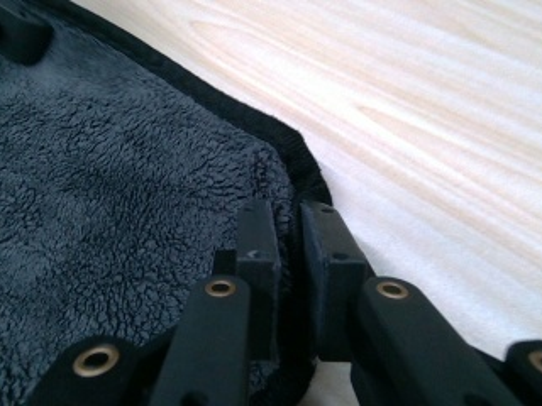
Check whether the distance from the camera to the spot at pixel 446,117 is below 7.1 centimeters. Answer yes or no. No.
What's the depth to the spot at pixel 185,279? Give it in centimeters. 8.9 centimeters.
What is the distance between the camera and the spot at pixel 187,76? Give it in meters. 0.144 meters.
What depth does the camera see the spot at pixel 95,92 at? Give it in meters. 0.144 meters.
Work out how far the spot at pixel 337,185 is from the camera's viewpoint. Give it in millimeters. 129 millimeters.
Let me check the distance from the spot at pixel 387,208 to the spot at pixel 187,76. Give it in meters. 0.091 meters.
